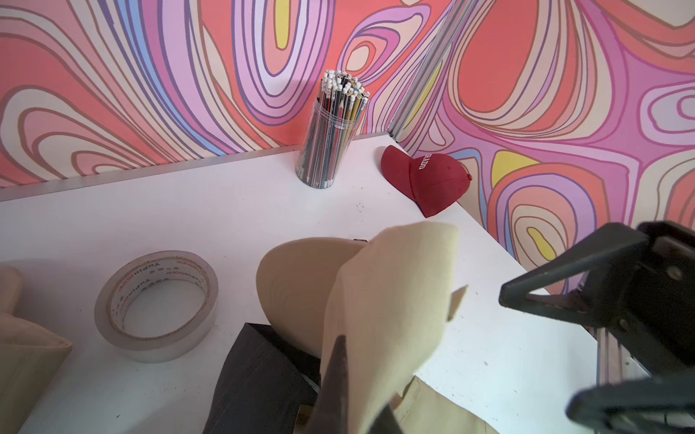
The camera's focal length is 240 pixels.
Quick one: depth of the surface at x=516, y=235? Report lengths in cm. Format: JSON
=> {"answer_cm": 66.3}
Is the surface at x=481, y=384 less than 29 cm away from where the picture was taken? Format: JSON
=> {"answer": false}
I want to know how far the surface at x=68, y=173 is from the camera. Report lengths in cm. Format: JSON
=> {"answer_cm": 33.5}
Looking at this photo, is the surface at x=229, y=313 or the surface at x=241, y=66 farther from where the picture was taken? Format: JSON
=> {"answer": "surface at x=241, y=66"}
